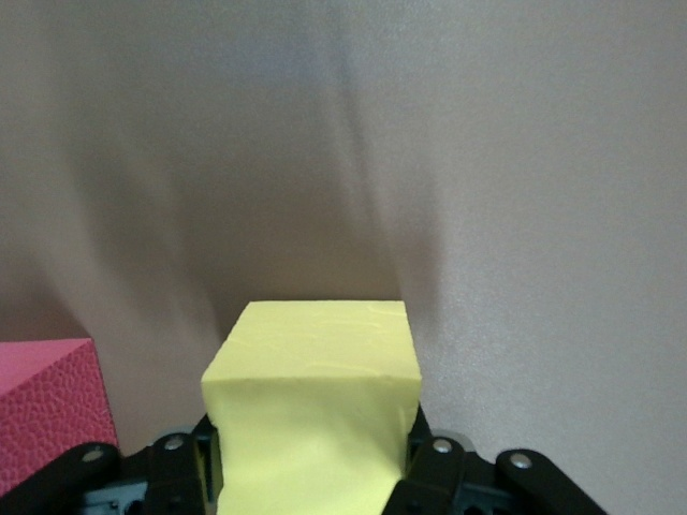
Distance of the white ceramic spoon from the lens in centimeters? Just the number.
white ceramic spoon not found

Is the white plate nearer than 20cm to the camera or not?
not in frame

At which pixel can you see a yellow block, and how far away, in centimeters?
(312, 402), 11.5cm

